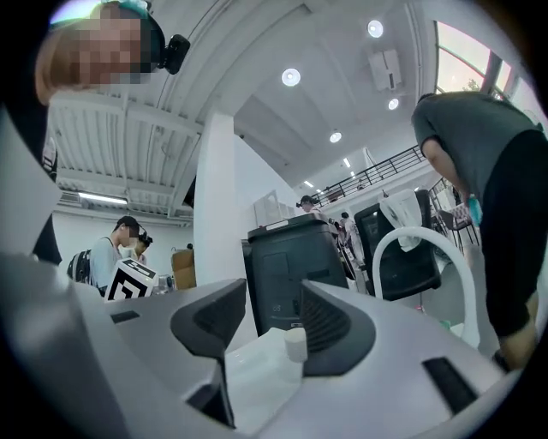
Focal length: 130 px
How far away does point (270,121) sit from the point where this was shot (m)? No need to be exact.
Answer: It's 4.3 m away.
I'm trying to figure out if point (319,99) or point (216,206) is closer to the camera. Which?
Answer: Point (216,206) is closer.
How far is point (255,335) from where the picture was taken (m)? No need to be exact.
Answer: I'd estimate 0.6 m.
